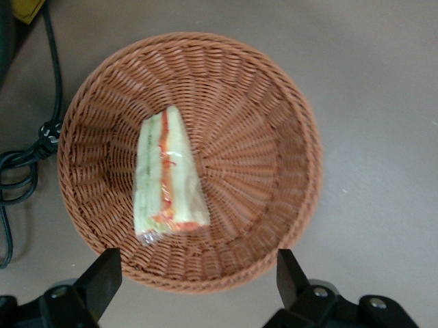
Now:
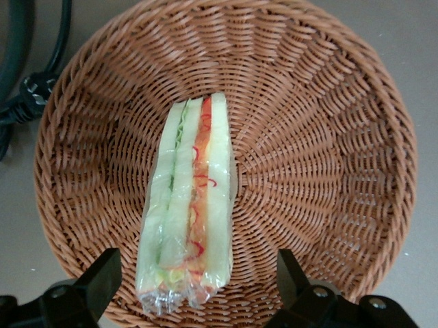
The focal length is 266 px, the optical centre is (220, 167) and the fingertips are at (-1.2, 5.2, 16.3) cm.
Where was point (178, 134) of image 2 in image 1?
[149, 139]
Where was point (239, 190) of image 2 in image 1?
[204, 170]
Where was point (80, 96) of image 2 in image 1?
[79, 130]
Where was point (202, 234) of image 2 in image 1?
[169, 194]
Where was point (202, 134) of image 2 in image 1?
[164, 136]
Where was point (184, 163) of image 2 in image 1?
[154, 156]
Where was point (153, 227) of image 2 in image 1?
[139, 197]
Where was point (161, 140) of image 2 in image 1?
[138, 146]
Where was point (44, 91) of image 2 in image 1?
[55, 133]
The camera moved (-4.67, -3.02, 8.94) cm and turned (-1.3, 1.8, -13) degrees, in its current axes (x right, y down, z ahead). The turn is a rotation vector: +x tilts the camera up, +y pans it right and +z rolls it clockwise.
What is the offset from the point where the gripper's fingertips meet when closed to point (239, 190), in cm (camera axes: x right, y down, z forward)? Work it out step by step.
Match in image 1: (204, 170)
Lens distortion: small
Without the rotation = (204, 170) rotated by (1.3, -1.8, 13) degrees = (196, 159)
Disparity in x = 196 − 239 = -43 px
Pixels from centre = 196 − 220 = -24 px
Depth = (focal length × move right − pixels from centre × move ahead) / disparity = (266 × (-4.67) − (-24) × 8.94) / (-43) = (-1242.22 − (-214.56)) / (-43) = -1027.66 / (-43) = 23.9 cm
Right of the camera = (x − centre x) × depth / focal length = (239 − 220) × 23.9 / 266 = 1.7 cm
Down from the camera = (y − centre y) × depth / focal length = (190 − 167) × 23.9 / 266 = 2.1 cm
Offset = (right, down, depth) − fingertips = (1.7, 2.1, 23.9) − (-1.2, 5.2, 16.3) = (2.9, -3.1, 7.6) cm
Between the fingers? no
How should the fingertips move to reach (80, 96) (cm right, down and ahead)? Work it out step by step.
Match in image 1: (79, 130)
Lens distortion: small
Without the rotation = (79, 130) rotated by (1.3, -1.8, 13) degrees = (80, 91)
Disparity in y = 91 − 96 = -5 px, too small to triangulate
Depth ≈ 20.4 cm
Right of the camera ≈ -10.9 cm
Down from the camera ≈ -5.5 cm
Offset = (right, down, depth) − fingertips = (-10.9, -5.5, 20.4) − (-1.2, 5.2, 16.3) = (-9.7, -10.7, 4.1) cm
Between the fingers? no
